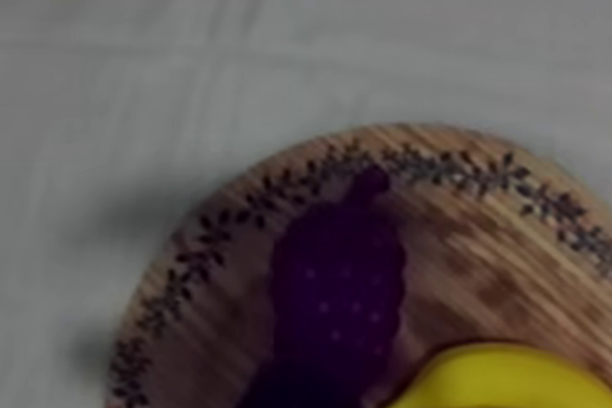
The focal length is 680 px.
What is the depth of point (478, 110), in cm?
35.8
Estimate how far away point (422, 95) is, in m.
0.362
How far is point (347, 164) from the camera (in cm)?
34.8
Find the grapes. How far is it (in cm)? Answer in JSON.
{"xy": [339, 290], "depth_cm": 29.7}
